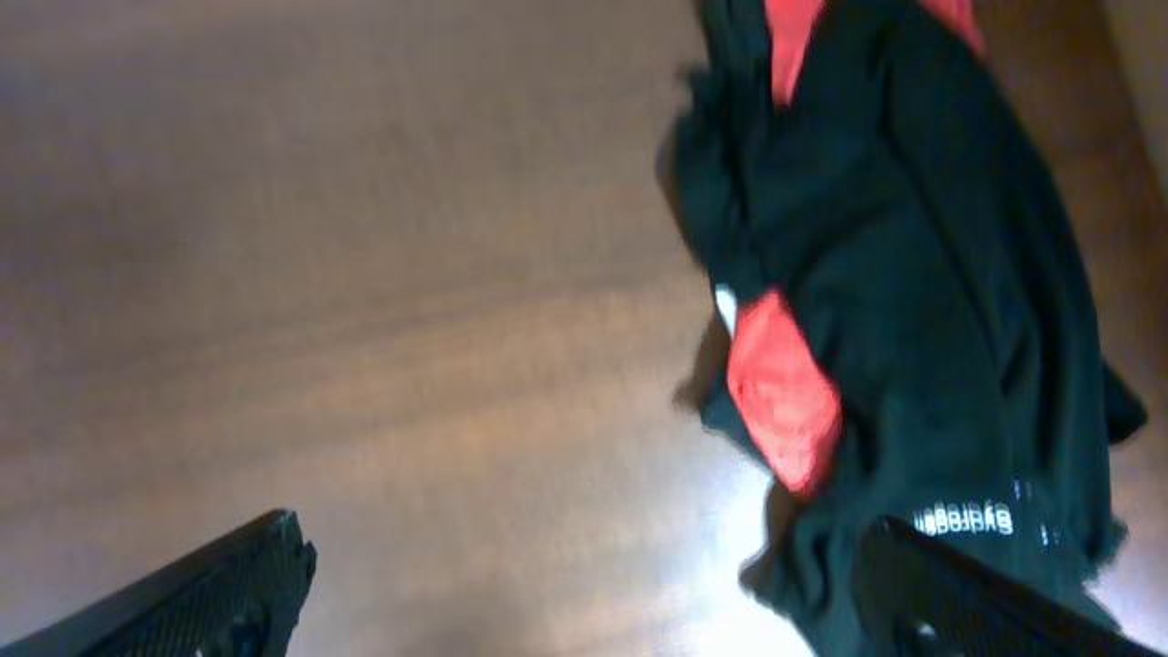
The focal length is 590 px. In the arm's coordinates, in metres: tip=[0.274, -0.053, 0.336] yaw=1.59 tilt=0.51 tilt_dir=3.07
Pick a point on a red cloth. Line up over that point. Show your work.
Red cloth: pixel (785, 393)
Where the gripper would land: (558, 409)
Error right in the picture ~ 0.161 m
Error up in the picture ~ 0.013 m
Picture right, in the arm's axes = (cos(yaw), sin(yaw)) = (cos(1.59), sin(1.59)) = (-0.019, 1.000)
Picture up, in the arm's axes = (-sin(yaw), cos(yaw)) = (-1.000, -0.019)
Move = error right * picture right + error up * picture up = 0.161 * (-0.019, 1.000) + 0.013 * (-1.000, -0.019) = (-0.016, 0.161) m
Goal = tip + move = (0.274, -0.053) + (-0.016, 0.161) = (0.258, 0.108) m
Distance to move = sqrt((-0.016)**2 + 0.161**2) = 0.162 m
Lined up before the move (within 0.02 m)? 0.162 >= 0.02, so no
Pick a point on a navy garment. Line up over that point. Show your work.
Navy garment: pixel (869, 198)
Where the gripper would land: (558, 409)
Error right in the picture ~ 0.219 m
Error up in the picture ~ 0.152 m
Picture right, in the arm's axes = (cos(yaw), sin(yaw)) = (cos(1.59), sin(1.59)) = (-0.019, 1.000)
Picture up, in the arm's axes = (-sin(yaw), cos(yaw)) = (-1.000, -0.019)
Move = error right * picture right + error up * picture up = 0.219 * (-0.019, 1.000) + 0.152 * (-1.000, -0.019) = (-0.156, 0.216) m
Goal = tip + move = (0.274, -0.053) + (-0.156, 0.216) = (0.118, 0.163) m
Distance to move = sqrt((-0.156)**2 + 0.216**2) = 0.266 m
Lined up before the move (within 0.02 m)? 0.266 >= 0.02, so no
